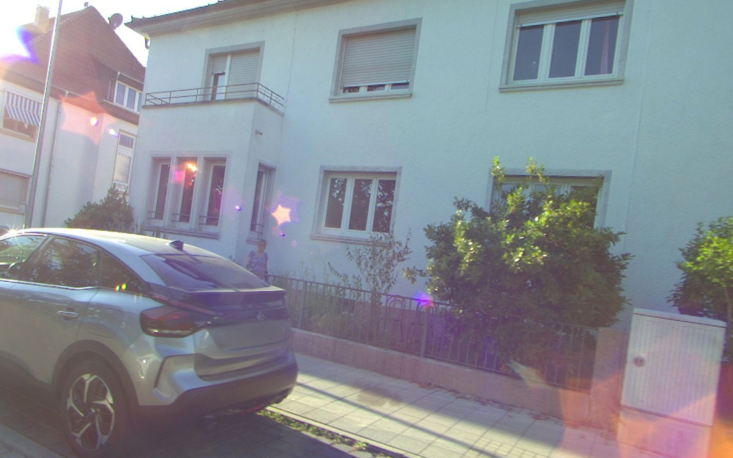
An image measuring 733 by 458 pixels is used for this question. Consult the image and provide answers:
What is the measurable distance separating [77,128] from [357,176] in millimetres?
17366

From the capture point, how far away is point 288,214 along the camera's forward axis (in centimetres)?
1174

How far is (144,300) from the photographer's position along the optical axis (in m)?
3.23

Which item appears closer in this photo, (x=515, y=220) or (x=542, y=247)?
(x=542, y=247)

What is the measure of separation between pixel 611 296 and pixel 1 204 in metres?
22.5

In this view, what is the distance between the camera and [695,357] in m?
5.06

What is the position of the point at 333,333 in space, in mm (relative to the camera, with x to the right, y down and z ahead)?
(-513, 1528, 7497)

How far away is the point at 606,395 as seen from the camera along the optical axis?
18.6 feet

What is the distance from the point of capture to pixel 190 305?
3.23 metres

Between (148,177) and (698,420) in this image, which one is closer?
(698,420)

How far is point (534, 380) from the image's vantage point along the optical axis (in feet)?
21.3

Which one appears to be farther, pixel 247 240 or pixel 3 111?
pixel 3 111

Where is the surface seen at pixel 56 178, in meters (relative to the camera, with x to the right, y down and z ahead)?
(-13.80, -2.20, 21.47)

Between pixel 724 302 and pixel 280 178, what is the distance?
879 centimetres

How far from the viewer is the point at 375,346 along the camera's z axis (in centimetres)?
781

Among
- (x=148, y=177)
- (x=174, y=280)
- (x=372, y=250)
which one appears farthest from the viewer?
(x=148, y=177)

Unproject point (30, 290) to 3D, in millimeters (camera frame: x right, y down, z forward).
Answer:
(-2558, 446, 3602)

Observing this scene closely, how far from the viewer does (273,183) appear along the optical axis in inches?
473

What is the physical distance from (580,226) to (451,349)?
250 centimetres

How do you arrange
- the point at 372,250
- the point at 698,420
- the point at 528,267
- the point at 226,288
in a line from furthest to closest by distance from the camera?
the point at 372,250, the point at 528,267, the point at 698,420, the point at 226,288

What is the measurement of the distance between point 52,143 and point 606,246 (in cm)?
2244

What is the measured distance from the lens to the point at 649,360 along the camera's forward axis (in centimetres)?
522

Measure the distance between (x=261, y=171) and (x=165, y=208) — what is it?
8.65ft
